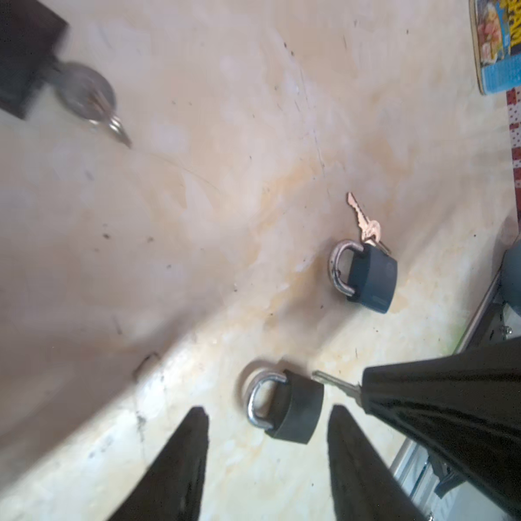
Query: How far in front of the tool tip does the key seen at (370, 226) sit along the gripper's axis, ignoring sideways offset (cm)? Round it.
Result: 13 cm
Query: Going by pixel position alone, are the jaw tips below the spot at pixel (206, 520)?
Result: no
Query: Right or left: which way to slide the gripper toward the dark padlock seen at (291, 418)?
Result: right
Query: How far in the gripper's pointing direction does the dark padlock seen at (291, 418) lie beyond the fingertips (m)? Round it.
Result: 0.04 m
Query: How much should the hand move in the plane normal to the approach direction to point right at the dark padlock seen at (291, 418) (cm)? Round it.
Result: right by 1 cm and down by 5 cm
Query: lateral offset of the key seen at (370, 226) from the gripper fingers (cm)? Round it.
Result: right by 7 cm
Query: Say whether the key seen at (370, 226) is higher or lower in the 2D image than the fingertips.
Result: higher
